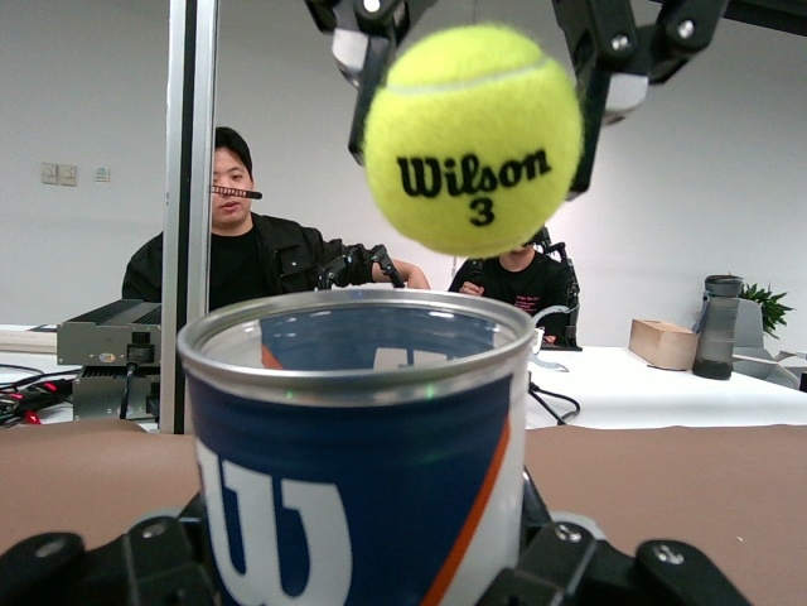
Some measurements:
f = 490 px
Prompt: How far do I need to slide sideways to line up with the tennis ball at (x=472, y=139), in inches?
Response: 1.1 inches right.

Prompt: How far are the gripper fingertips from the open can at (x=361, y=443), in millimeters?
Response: 91 millimeters.

